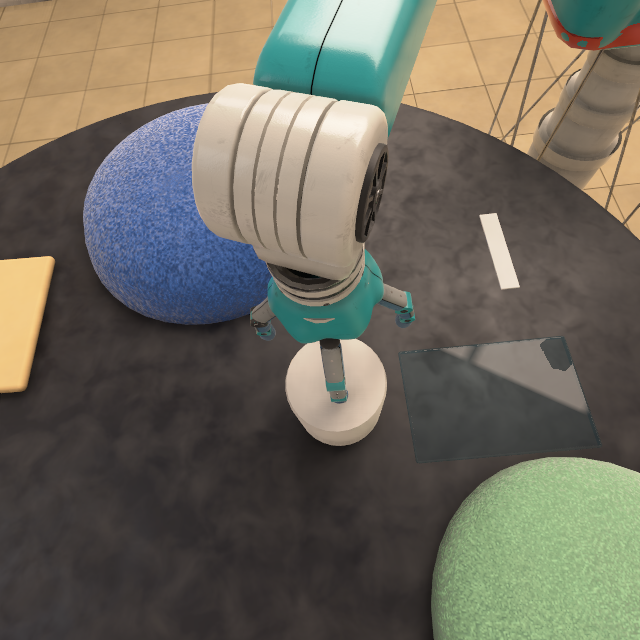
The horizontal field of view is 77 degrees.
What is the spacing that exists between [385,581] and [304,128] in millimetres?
424

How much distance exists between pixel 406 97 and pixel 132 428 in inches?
68.85

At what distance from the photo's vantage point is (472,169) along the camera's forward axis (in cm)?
60.1

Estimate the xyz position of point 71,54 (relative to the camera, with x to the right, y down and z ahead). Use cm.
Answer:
(-125.4, -134.0, 202.7)

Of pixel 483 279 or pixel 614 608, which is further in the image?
pixel 483 279

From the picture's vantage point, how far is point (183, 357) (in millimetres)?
515

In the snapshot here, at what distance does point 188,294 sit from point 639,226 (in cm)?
156.7

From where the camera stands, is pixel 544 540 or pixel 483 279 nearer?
pixel 544 540

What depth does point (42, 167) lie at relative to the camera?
2.207 feet

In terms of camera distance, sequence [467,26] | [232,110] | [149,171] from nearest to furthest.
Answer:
1. [232,110]
2. [149,171]
3. [467,26]

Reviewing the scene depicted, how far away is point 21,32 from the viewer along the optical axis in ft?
7.020

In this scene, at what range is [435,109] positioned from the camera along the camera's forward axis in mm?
1678

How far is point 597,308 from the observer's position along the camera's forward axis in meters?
0.498

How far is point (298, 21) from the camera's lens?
0.172 meters

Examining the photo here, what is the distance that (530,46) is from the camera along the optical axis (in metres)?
1.788

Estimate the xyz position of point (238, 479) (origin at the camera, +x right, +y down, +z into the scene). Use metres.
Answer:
(-0.091, 0.179, 0.450)

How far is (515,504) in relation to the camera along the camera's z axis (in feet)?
1.235

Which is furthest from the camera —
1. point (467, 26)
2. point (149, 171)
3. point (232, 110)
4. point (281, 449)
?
point (467, 26)

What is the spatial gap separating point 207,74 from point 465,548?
2.139 m

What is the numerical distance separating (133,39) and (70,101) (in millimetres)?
484

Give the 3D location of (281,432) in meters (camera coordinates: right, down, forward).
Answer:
(-0.045, 0.131, 0.467)

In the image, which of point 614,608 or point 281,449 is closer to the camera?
point 614,608

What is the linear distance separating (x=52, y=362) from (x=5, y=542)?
207 millimetres
